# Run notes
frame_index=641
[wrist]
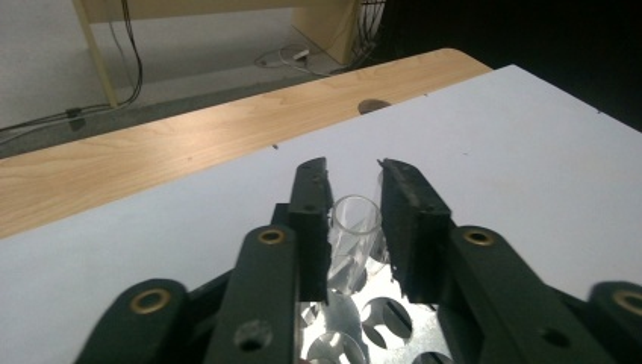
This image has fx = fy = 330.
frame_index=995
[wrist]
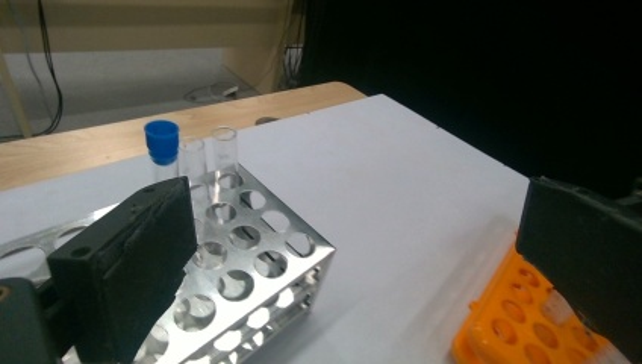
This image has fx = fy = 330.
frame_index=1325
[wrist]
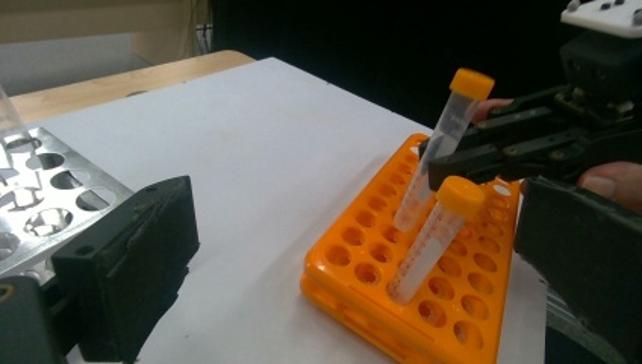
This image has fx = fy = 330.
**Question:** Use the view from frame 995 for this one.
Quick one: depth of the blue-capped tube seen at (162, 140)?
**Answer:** about 6.4 in

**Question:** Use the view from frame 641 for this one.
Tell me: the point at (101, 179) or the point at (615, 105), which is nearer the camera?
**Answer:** the point at (101, 179)

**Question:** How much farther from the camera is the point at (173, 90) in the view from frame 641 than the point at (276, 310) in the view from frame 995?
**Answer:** 51.3 in

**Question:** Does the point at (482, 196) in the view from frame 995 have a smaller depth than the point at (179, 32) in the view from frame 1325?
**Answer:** yes

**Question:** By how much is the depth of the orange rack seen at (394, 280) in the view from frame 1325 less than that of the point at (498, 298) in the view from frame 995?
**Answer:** 1.4 in

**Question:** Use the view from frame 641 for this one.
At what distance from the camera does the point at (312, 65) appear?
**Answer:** about 71.2 in

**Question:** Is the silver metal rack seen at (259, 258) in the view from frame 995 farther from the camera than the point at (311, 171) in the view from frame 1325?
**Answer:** no

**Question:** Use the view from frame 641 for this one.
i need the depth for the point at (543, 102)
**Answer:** about 15.9 in

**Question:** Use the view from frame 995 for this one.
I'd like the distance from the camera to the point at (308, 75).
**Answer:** about 59.1 in

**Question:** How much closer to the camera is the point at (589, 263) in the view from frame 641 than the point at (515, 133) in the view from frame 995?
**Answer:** 31.2 in

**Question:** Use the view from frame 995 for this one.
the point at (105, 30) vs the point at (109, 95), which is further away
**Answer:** the point at (109, 95)

